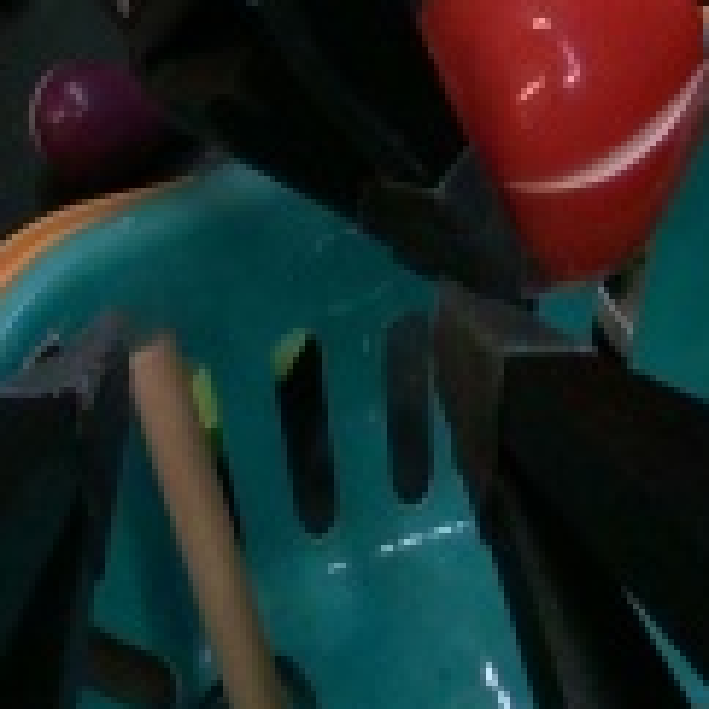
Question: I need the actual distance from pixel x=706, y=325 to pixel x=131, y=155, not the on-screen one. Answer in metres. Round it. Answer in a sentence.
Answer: The segment joining pixel x=706, y=325 and pixel x=131, y=155 has a length of 0.21 metres.

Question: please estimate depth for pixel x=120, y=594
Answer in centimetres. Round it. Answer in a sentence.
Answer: Pixel x=120, y=594 sits 28 centimetres from the camera.

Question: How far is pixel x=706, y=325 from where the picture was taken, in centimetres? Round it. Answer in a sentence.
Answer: Pixel x=706, y=325 lies at roughly 27 centimetres from the camera.

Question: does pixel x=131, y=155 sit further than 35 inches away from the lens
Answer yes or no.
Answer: no

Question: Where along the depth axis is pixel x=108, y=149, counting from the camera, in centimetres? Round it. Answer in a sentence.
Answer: The camera is separated from pixel x=108, y=149 by 35 centimetres.

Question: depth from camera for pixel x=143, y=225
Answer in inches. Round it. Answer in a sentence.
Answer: From the viewpoint of this photo, pixel x=143, y=225 is 9 inches away.

